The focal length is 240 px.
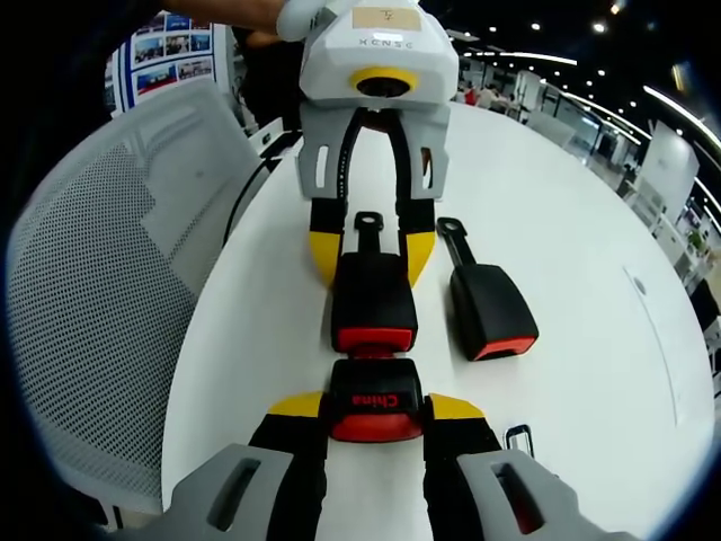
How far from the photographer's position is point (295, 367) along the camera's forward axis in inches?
5.98

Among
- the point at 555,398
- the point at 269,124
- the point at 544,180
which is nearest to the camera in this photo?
the point at 555,398

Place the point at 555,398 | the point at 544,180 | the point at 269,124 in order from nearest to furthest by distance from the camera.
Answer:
the point at 555,398
the point at 544,180
the point at 269,124

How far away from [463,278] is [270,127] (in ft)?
2.897

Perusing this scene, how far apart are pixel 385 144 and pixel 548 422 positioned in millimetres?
499

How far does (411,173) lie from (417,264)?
67 mm

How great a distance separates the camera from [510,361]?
0.158m

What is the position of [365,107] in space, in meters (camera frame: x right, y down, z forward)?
(-0.002, -0.107, 0.120)

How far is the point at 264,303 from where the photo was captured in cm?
18.3

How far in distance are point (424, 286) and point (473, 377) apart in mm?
86

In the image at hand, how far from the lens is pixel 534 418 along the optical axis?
0.414ft

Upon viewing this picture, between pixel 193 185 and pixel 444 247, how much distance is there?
1.062 ft

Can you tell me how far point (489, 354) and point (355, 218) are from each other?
0.602 ft

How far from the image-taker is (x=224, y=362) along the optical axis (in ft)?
0.485

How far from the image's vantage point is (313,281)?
0.657 ft

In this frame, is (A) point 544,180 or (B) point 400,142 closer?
(B) point 400,142

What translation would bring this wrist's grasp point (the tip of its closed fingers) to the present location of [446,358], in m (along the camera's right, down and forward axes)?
(0.052, -0.005, 0.035)

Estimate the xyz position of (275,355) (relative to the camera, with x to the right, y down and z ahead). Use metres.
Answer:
(-0.066, 0.053, 0.156)

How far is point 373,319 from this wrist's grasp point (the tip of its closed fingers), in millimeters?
42

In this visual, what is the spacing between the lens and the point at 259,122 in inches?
31.41

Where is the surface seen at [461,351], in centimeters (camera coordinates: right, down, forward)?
(6.9, 5.2, 16.5)

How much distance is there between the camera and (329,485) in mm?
103

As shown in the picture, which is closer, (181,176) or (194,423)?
(194,423)

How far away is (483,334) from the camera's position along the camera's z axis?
140mm

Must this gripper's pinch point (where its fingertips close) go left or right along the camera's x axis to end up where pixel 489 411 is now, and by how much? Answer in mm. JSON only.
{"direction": "right", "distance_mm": 80}

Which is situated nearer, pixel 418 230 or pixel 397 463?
pixel 397 463

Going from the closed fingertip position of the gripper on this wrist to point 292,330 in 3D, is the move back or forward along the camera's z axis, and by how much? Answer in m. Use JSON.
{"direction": "forward", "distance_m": 0.044}
